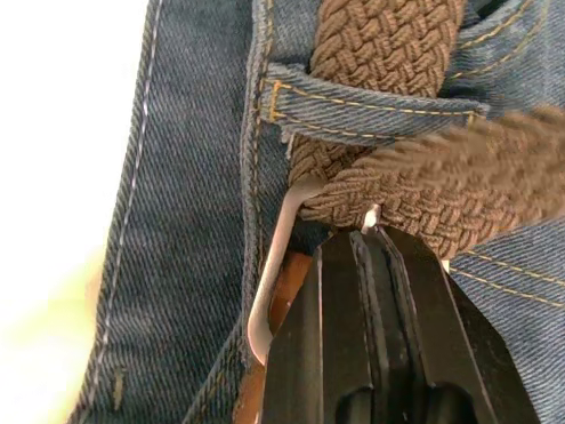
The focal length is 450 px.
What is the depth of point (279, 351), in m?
0.06
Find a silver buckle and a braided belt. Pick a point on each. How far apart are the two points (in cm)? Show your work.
Silver buckle: pixel (273, 264), depth ≈ 9.3 cm
Braided belt: pixel (396, 1), depth ≈ 9.1 cm
Gap across the image ≈ 5.9 cm
Depth gap = 9.3 - 9.1 = 0.2 cm
Distance = sqrt(gap across the image^2 + depth gap^2) = sqrt(5.9^2 + 0.2^2) = 5.9 cm
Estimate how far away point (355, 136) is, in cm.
9.5
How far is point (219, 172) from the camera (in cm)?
10.8
